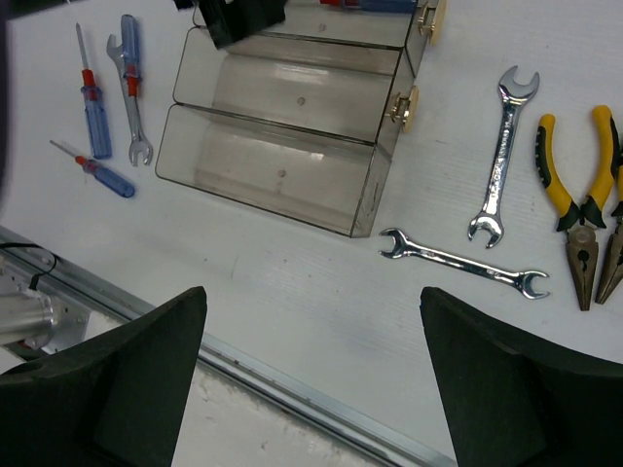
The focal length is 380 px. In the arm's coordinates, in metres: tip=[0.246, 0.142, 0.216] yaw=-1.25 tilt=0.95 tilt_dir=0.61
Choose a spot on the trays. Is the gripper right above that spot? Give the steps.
Trays: pixel (282, 146)
Going straight down, the gripper lands at: (403, 271)
Error right in the picture ≈ -0.122 m
Error up in the picture ≈ 0.133 m
Picture right, in the arm's axes = (cos(yaw), sin(yaw)) = (cos(-1.25), sin(-1.25)) = (0.315, -0.949)
Picture up, in the arm's axes = (-sin(yaw), cos(yaw)) = (0.949, 0.315)
Move = error right * picture right + error up * picture up = -0.122 * (0.315, -0.949) + 0.133 * (0.949, 0.315) = (0.088, 0.158) m
Goal = tip + move = (0.246, 0.142) + (0.088, 0.158) = (0.334, 0.300) m
Length of the move = sqrt(0.088^2 + 0.158^2) = 0.181 m
Lined up (within 0.02 m)? 0.181 >= 0.02, so no
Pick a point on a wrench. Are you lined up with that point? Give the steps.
Wrench: pixel (133, 109)
Going straight down, the gripper lands at: (403, 271)
Error right in the picture ≈ -0.328 m
Error up in the picture ≈ 0.205 m
Picture right, in the arm's axes = (cos(yaw), sin(yaw)) = (cos(-1.25), sin(-1.25)) = (0.315, -0.949)
Picture up, in the arm's axes = (-sin(yaw), cos(yaw)) = (0.949, 0.315)
Move = error right * picture right + error up * picture up = -0.328 * (0.315, -0.949) + 0.205 * (0.949, 0.315) = (0.091, 0.376) m
Goal = tip + move = (0.246, 0.142) + (0.091, 0.376) = (0.337, 0.518) m
Length of the move = sqrt(0.091^2 + 0.376^2) = 0.387 m
Lined up (within 0.02 m)? 0.387 >= 0.02, so no
